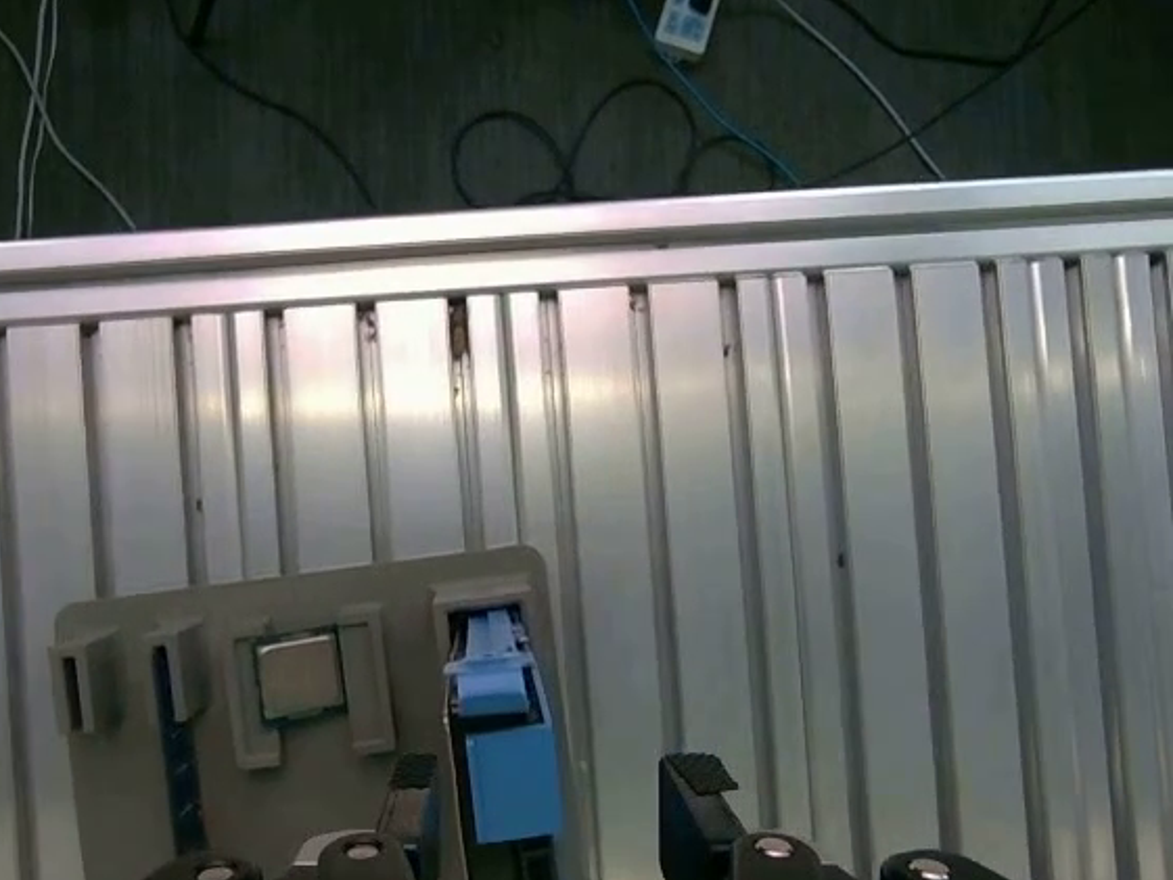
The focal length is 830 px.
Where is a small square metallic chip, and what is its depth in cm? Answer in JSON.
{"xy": [300, 676], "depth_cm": 33.9}
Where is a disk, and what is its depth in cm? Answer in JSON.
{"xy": [509, 761], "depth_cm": 19.9}
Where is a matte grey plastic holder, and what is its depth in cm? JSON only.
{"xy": [318, 596], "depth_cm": 34.8}
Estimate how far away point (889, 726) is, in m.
0.363
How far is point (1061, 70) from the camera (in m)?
1.253
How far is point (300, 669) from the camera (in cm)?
33.9
